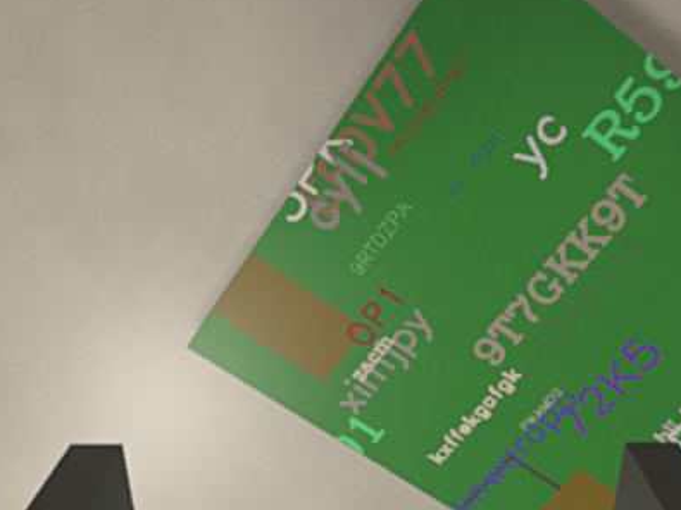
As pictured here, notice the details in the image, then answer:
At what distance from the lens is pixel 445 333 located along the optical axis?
8.91 inches

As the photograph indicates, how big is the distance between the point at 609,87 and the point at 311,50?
89 millimetres

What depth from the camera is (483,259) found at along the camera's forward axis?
21.7 cm

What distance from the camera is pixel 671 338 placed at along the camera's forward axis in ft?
0.726

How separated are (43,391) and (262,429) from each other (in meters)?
0.083

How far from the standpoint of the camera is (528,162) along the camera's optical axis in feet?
0.677

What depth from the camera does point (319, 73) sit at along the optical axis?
0.213m

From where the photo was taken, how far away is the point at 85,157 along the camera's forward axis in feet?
0.742

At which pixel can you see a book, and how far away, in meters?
(573,290), 0.218 meters

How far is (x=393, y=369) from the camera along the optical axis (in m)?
0.232

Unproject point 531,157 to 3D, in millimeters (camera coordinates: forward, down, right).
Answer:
(206, -30, 58)

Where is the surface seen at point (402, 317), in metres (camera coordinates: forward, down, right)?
(0.225, 0.021, 0.021)

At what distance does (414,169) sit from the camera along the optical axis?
20.9cm

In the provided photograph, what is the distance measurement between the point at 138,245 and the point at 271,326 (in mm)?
53
